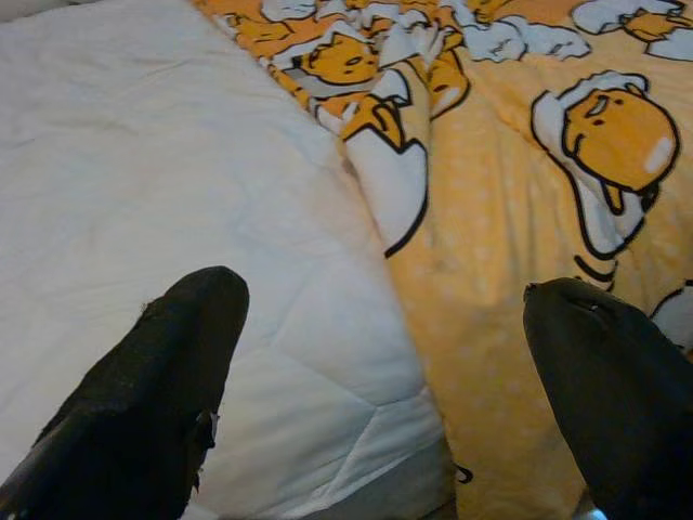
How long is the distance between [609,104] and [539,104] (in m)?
0.074

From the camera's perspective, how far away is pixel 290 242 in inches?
15.08

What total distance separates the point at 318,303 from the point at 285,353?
46 mm

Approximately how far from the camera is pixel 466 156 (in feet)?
1.302

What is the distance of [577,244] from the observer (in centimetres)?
35.7

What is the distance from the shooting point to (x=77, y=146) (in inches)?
21.13

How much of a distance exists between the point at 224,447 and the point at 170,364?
266mm

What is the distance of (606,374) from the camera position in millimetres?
71

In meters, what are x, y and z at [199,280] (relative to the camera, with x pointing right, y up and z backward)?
(-0.030, -0.004, -0.089)

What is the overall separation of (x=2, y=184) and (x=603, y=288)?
2.019 feet

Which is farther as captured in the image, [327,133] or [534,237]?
[327,133]

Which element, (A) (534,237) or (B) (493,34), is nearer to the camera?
(A) (534,237)

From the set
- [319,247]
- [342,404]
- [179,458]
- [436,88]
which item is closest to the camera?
[179,458]

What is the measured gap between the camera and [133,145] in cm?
52.4

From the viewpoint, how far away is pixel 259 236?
39.2cm

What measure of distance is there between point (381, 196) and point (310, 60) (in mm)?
347

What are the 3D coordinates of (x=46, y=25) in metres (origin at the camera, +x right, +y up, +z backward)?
(-0.620, 0.482, -0.895)

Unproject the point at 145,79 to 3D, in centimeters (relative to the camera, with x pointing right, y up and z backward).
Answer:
(-30.6, 27.3, -65.7)

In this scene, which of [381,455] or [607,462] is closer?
[607,462]

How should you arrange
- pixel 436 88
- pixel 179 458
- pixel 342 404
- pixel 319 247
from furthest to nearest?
pixel 436 88, pixel 319 247, pixel 342 404, pixel 179 458

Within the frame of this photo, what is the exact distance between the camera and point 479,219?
357 mm

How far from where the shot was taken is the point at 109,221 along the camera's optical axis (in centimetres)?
42.6

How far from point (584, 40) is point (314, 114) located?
0.356 meters
